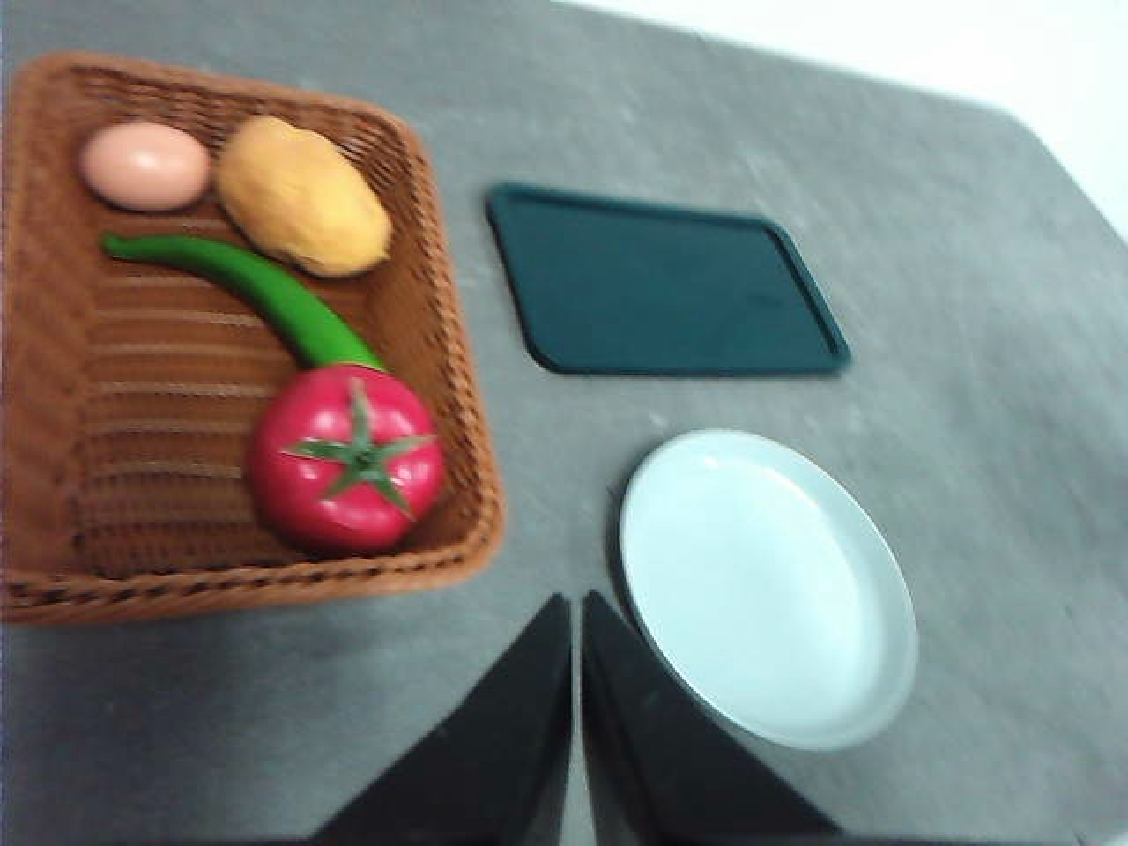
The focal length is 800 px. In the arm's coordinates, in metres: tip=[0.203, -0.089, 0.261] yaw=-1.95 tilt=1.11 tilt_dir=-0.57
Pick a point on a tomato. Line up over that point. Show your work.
Tomato: pixel (344, 464)
Where the gripper would land: below the picture
Error right in the picture ~ -0.039 m
Error up in the picture ~ 0.135 m
Picture right, in the arm's axes = (cos(yaw), sin(yaw)) = (cos(-1.95), sin(-1.95)) = (-0.370, -0.929)
Picture up, in the arm's axes = (-sin(yaw), cos(yaw)) = (0.929, -0.370)
Move = error right * picture right + error up * picture up = -0.039 * (-0.370, -0.929) + 0.135 * (0.929, -0.370) = (0.140, -0.014) m
New position = tip + move = (0.203, -0.089) + (0.140, -0.014) = (0.343, -0.103) m
Distance to move = sqrt(0.140**2 + (-0.014)**2) = 0.141 m
Lined up before moving (within 0.02 m)? 0.141 >= 0.02, so no
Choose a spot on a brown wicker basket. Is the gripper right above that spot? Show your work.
Brown wicker basket: pixel (455, 464)
Where the gripper would land: below the picture
Error right in the picture ~ 0.009 m
Error up in the picture ~ 0.166 m
Picture right, in the arm's axes = (cos(yaw), sin(yaw)) = (cos(-1.95), sin(-1.95)) = (-0.370, -0.929)
Picture up, in the arm's axes = (-sin(yaw), cos(yaw)) = (0.929, -0.370)
Move = error right * picture right + error up * picture up = 0.009 * (-0.370, -0.929) + 0.166 * (0.929, -0.370) = (0.151, -0.070) m
New position = tip + move = (0.203, -0.089) + (0.151, -0.070) = (0.354, -0.159) m
Distance to move = sqrt(0.151**2 + (-0.070)**2) = 0.166 m
Lined up (within 0.02 m)? 0.166 >= 0.02, so no
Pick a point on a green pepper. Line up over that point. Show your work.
Green pepper: pixel (256, 295)
Where the gripper would land: below the picture
Error right in the picture ~ -0.097 m
Error up in the picture ~ 0.248 m
Picture right, in the arm's axes = (cos(yaw), sin(yaw)) = (cos(-1.95), sin(-1.95)) = (-0.370, -0.929)
Picture up, in the arm's axes = (-sin(yaw), cos(yaw)) = (0.929, -0.370)
Move = error right * picture right + error up * picture up = -0.097 * (-0.370, -0.929) + 0.248 * (0.929, -0.370) = (0.266, -0.002) m
New position = tip + move = (0.203, -0.089) + (0.266, -0.002) = (0.469, -0.091) m
Distance to move = sqrt(0.266**2 + (-0.002)**2) = 0.266 m
Lined up before moving (within 0.02 m)? 0.266 >= 0.02, so no
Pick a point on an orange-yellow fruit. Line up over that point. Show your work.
Orange-yellow fruit: pixel (304, 192)
Where the gripper would land: below the picture
Error right in the picture ~ -0.088 m
Error up in the picture ~ 0.290 m
Picture right, in the arm's axes = (cos(yaw), sin(yaw)) = (cos(-1.95), sin(-1.95)) = (-0.370, -0.929)
Picture up, in the arm's axes = (-sin(yaw), cos(yaw)) = (0.929, -0.370)
Move = error right * picture right + error up * picture up = -0.088 * (-0.370, -0.929) + 0.290 * (0.929, -0.370) = (0.302, -0.026) m
New position = tip + move = (0.203, -0.089) + (0.302, -0.026) = (0.505, -0.115) m
Distance to move = sqrt(0.302**2 + (-0.026)**2) = 0.303 m
Lined up before moving (within 0.02 m)? 0.303 >= 0.02, so no
